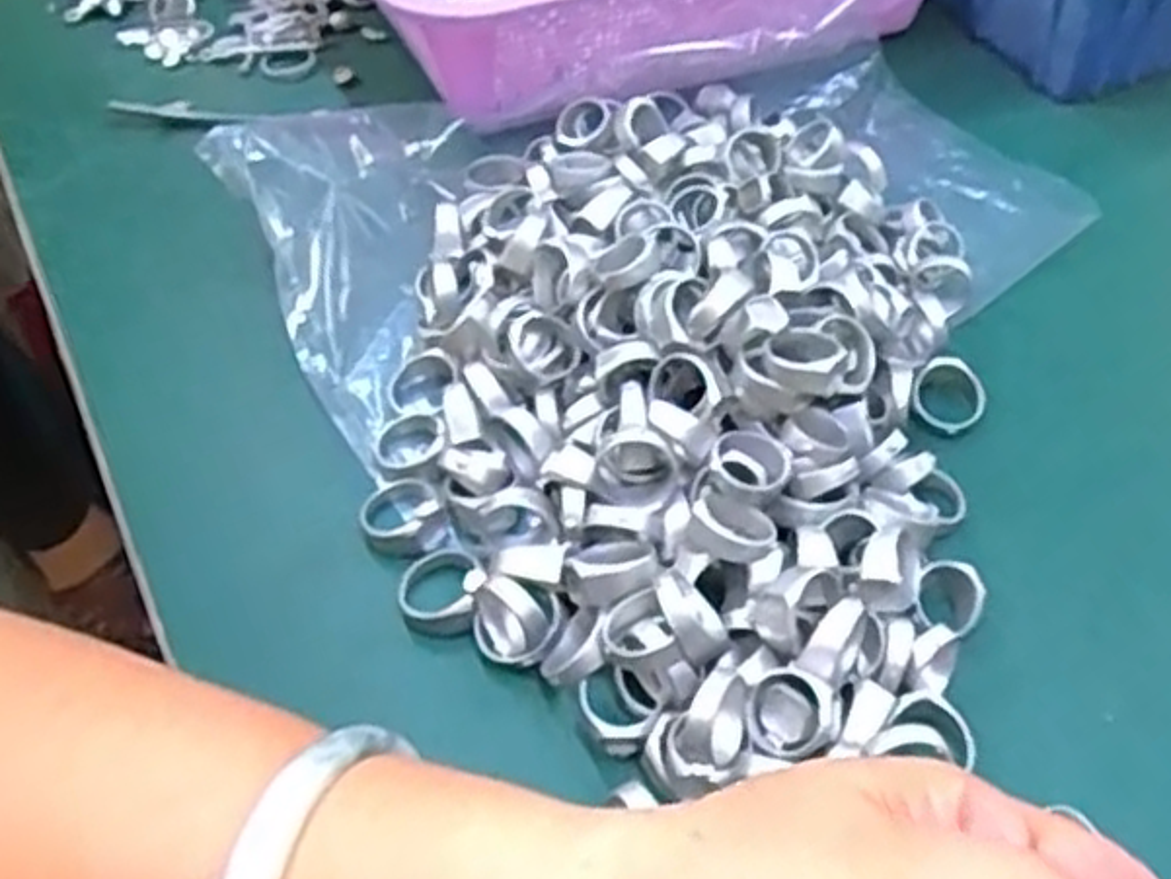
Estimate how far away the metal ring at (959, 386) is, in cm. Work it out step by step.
Endpoints: (949, 354), (949, 438)
Actual size ≈ 3.0 cm
Size in pixels = 438 − 354 = 84 px
Focal length ≈ 1190 px
Depth = focal length × actual size ÷ size in pixels = 1190 × 3.0 ÷ 84 = 42.5 cm
